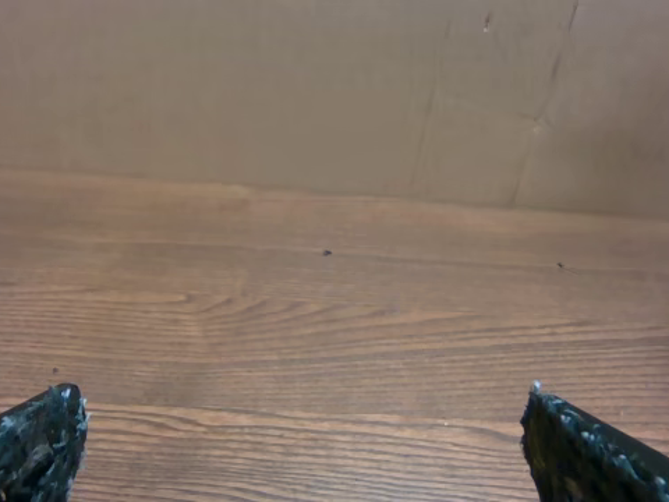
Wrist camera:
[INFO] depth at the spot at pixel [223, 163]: 595mm
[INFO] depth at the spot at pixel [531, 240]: 565mm
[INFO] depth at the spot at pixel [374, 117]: 580mm
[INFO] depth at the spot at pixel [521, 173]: 629mm
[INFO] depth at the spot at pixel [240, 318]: 371mm
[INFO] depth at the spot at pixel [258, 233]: 500mm
